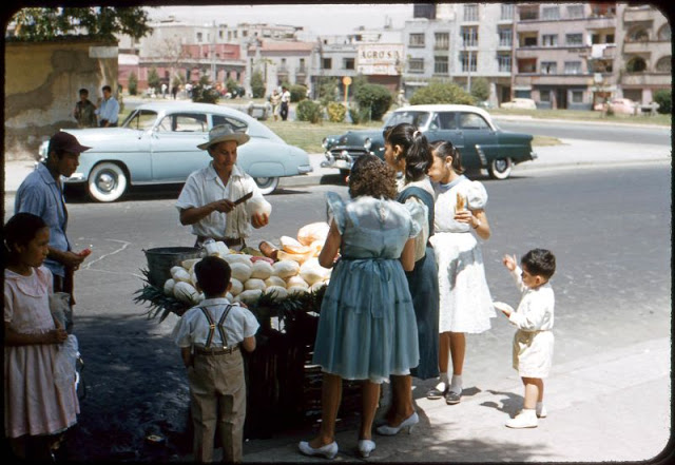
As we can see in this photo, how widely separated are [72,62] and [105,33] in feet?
3.76

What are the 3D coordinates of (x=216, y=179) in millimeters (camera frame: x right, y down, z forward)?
(-778, -340, 5695)

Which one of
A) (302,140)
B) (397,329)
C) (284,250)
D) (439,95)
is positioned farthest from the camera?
(439,95)

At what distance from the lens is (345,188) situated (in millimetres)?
18062

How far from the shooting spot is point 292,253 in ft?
18.4

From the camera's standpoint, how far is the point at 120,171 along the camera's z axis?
15.0 metres

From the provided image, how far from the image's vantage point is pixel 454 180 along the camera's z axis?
5.83 metres

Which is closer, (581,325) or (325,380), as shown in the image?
(325,380)

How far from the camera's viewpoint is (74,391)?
4336 millimetres

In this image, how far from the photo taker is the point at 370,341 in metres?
4.70

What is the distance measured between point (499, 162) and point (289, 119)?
23.3 metres

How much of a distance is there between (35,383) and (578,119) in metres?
56.7

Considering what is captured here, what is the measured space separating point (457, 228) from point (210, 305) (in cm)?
204

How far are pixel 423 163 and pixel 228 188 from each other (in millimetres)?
1316

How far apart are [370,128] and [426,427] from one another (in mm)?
28675

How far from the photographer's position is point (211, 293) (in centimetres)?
441

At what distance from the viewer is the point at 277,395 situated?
5137mm

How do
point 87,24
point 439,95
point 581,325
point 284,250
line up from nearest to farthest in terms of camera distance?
point 284,250
point 581,325
point 87,24
point 439,95

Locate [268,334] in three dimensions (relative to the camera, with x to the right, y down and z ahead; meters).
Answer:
(-0.41, 0.60, 5.20)

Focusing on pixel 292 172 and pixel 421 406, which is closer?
pixel 421 406

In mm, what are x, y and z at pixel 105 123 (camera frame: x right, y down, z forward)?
(-4740, -2224, 18094)

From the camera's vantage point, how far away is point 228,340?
4.38 m
